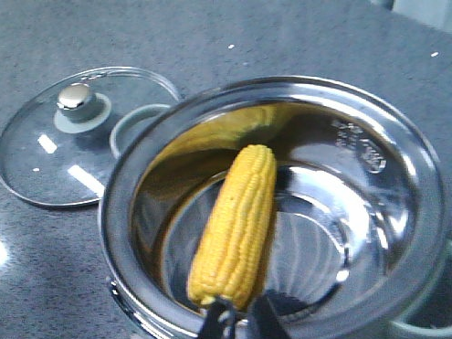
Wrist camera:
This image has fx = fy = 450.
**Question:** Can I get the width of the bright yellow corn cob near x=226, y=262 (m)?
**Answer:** 0.049

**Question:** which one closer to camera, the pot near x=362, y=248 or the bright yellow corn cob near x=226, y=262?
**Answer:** bright yellow corn cob

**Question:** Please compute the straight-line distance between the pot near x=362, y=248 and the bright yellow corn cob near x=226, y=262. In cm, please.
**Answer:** 12.8

